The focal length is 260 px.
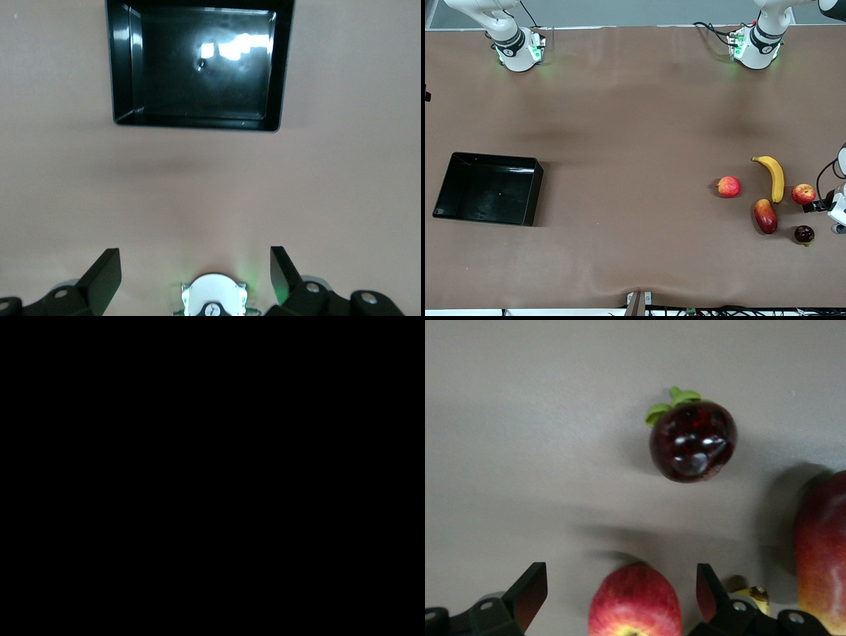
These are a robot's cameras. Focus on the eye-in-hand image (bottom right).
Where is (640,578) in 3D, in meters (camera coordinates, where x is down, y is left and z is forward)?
(0.074, -0.002, 0.193)

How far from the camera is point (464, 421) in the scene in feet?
0.748

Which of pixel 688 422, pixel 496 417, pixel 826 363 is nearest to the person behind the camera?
pixel 688 422

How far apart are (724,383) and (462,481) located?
0.818ft

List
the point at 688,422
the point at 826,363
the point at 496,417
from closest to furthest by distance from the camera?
1. the point at 688,422
2. the point at 826,363
3. the point at 496,417

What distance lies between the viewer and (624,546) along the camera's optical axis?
232 mm

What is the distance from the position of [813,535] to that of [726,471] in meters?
0.076

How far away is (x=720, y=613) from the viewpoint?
3.96 inches

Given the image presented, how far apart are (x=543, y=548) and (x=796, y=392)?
255 millimetres

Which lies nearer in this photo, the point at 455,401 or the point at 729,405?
the point at 729,405

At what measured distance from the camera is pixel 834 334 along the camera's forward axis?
191mm

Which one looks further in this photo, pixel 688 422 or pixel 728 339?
pixel 728 339

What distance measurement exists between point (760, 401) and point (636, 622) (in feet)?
0.622

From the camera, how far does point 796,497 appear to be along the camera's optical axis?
0.687 ft

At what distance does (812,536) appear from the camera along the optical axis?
0.576 feet

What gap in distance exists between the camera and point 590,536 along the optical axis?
23.3 centimetres

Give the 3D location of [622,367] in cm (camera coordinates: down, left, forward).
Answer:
(-9.3, 1.2, 20.9)

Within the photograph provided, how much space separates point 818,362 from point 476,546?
1.104ft

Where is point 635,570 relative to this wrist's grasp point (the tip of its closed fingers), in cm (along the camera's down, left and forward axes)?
(1.0, -0.9, 3.8)

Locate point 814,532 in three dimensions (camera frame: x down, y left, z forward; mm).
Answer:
(36, -122, 175)

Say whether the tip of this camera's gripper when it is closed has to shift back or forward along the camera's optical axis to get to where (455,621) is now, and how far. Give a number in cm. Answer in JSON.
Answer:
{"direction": "back", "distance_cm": 6.3}

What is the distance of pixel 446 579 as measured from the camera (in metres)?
0.254

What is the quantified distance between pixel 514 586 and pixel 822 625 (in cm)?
13.0

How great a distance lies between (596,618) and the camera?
7.14 inches

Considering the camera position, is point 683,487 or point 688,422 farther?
point 683,487

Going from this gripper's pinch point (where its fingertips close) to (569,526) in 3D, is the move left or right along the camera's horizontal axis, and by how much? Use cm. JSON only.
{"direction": "left", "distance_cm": 5.2}

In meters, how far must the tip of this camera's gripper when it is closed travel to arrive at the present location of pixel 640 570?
0.043
